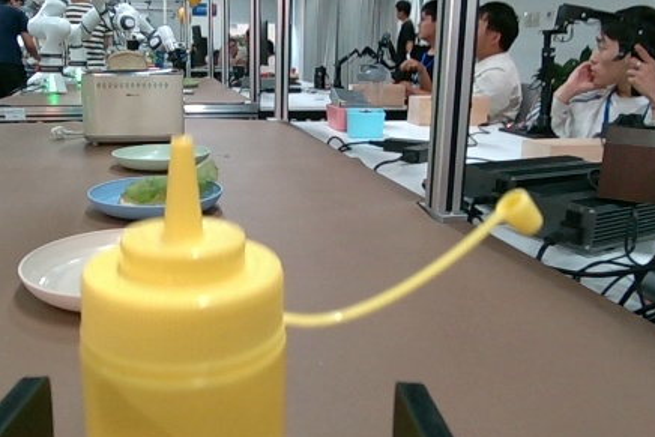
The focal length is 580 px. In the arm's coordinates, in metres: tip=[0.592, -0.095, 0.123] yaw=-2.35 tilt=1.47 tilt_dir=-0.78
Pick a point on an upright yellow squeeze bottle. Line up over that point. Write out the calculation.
Upright yellow squeeze bottle: pixel (181, 391)
Spot straight below the gripper: (228, 394)
Gap right in the image ≈ -0.012 m
Gap up in the image ≈ -0.009 m
Image right, in the arm's axes = (cos(yaw), sin(yaw)) = (cos(-2.35), sin(-2.35)) = (-0.703, -0.711)
Image up, in the arm's axes = (-sin(yaw), cos(yaw)) = (0.711, -0.703)
Move = gap right · image right + gap up · image up = -0.012 · (-0.703, -0.711) + (-0.009) · (0.711, -0.703) = (0.002, 0.015) m
New position = tip + move = (0.592, -0.095) + (0.002, 0.015) = (0.594, -0.080) m
Length of the move = √(0.002² + 0.015²) = 0.015 m
Lined up before moving (within 0.02 m)? 0.015 < 0.02, so yes
